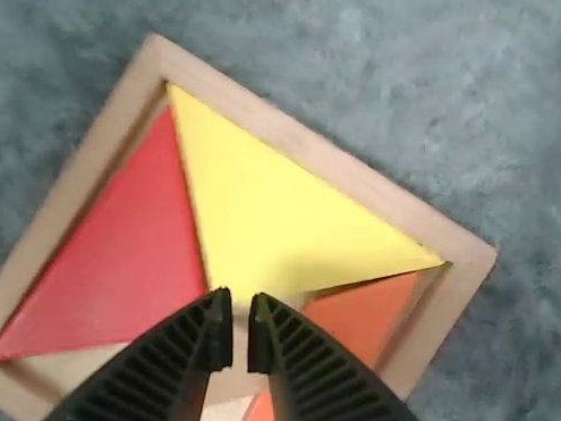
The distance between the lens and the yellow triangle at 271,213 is 15 cm.
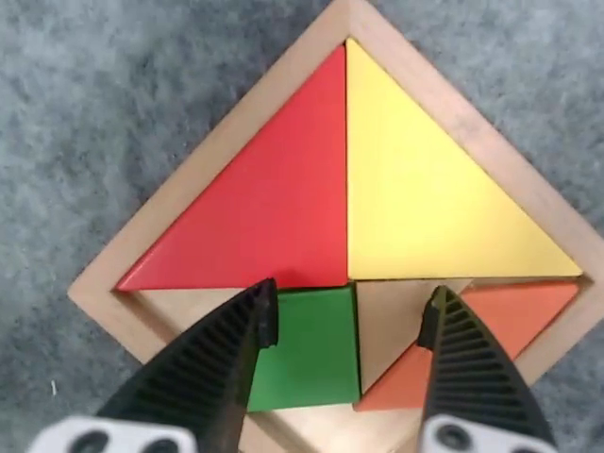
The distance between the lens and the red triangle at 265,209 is 13 cm.
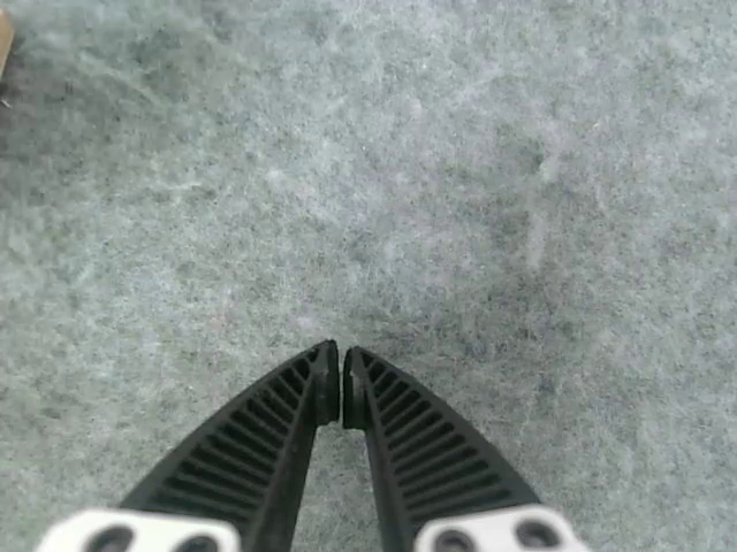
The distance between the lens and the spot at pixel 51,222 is 15 cm.
